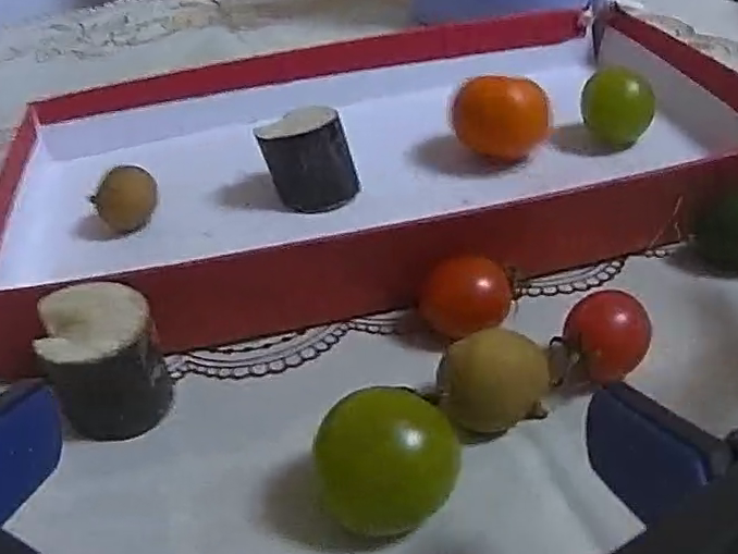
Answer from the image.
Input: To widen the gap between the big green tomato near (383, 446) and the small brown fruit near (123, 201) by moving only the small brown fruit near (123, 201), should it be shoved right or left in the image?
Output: left
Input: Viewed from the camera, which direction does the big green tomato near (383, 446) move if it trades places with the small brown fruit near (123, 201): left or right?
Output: left
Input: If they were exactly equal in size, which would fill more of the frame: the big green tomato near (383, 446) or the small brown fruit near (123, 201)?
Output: the big green tomato
